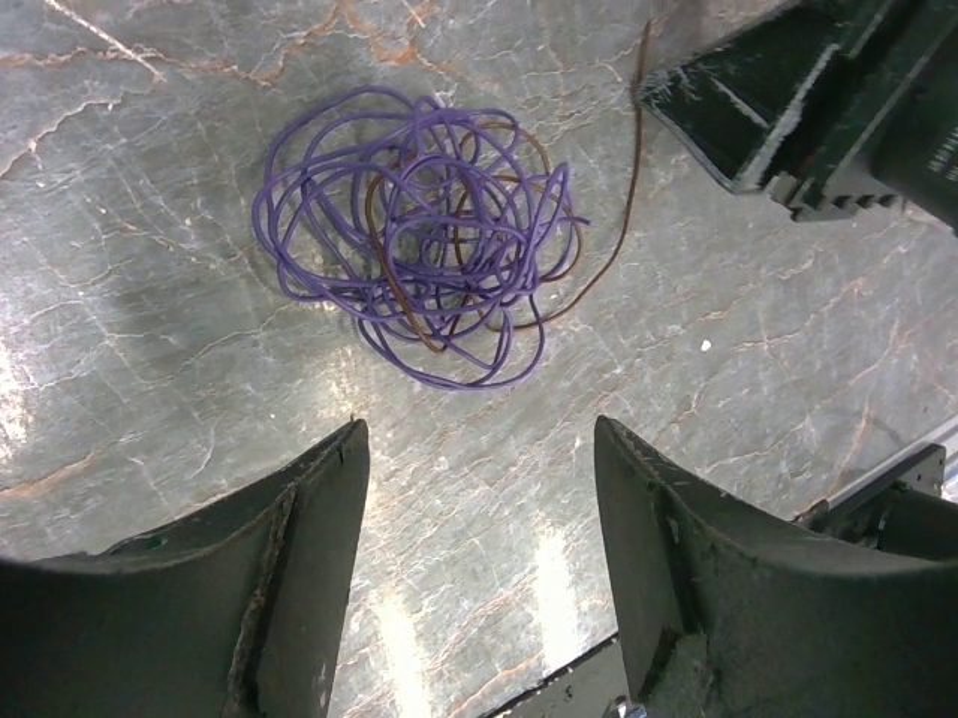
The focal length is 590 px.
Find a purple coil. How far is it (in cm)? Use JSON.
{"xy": [430, 231], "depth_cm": 22.2}
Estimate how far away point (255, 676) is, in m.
0.076
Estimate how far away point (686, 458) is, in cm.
33.2
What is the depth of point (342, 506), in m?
0.120
